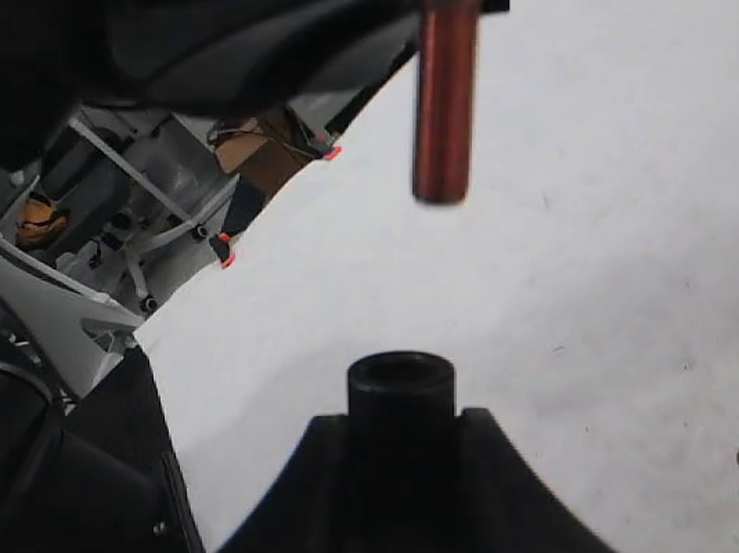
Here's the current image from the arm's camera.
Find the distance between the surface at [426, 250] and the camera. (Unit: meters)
0.466 meters
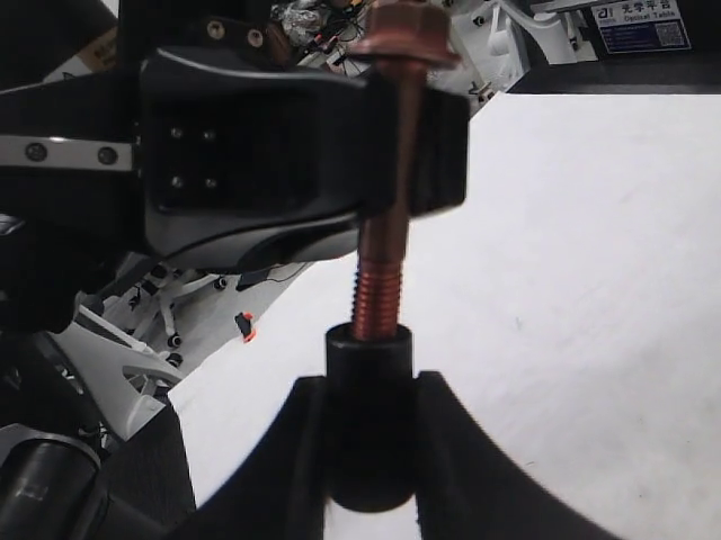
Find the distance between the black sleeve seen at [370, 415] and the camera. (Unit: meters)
0.103 meters
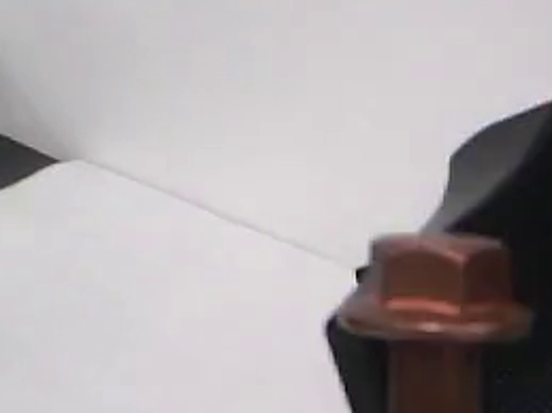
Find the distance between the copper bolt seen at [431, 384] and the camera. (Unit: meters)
0.107 meters
